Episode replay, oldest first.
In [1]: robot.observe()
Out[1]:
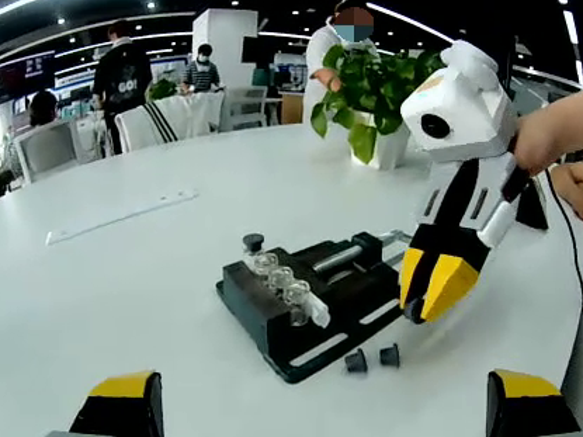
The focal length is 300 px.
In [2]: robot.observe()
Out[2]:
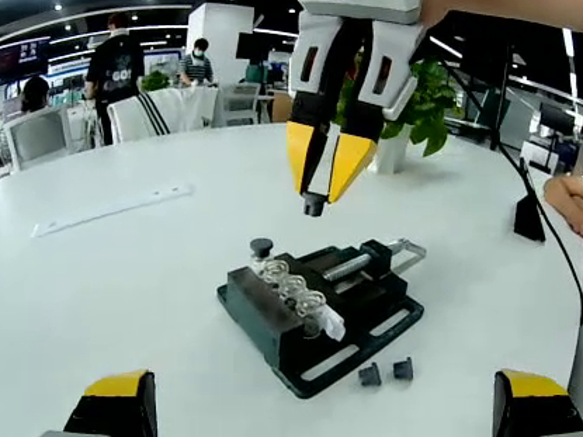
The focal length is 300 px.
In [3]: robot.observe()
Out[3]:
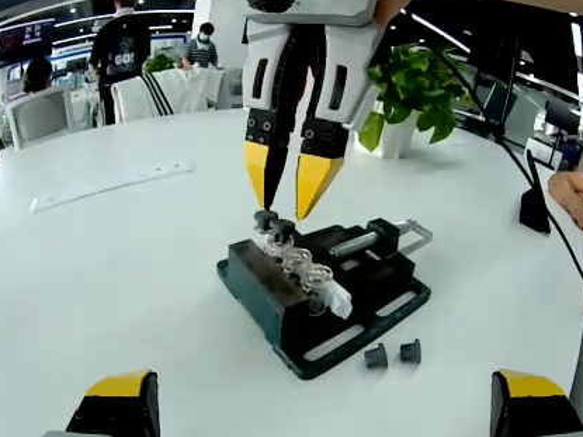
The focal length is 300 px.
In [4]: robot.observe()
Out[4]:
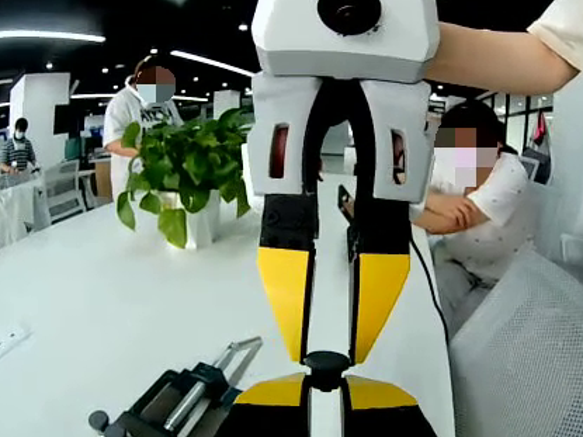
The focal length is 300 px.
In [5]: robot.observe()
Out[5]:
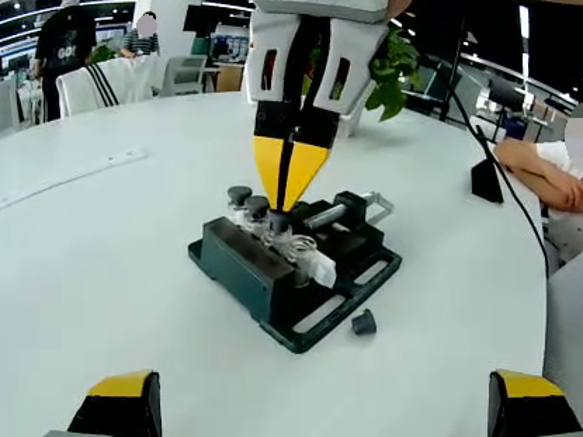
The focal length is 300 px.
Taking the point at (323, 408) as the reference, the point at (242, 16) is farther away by 459.4 cm.
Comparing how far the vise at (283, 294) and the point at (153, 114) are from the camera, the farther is the point at (153, 114).
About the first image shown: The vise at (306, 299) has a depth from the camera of 21.7 cm.
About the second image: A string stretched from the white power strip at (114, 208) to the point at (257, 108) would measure 305.1 cm.
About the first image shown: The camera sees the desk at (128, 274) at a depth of 32.1 cm.
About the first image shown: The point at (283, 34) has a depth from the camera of 526.6 cm.
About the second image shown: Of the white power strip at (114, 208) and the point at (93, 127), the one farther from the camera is the point at (93, 127).
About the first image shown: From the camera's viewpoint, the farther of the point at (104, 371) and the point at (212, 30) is the point at (212, 30).
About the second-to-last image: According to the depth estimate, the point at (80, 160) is 289.9 cm from the camera.
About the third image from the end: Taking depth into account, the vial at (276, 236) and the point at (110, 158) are 53.2 cm apart.
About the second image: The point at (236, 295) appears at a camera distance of 23.3 cm.
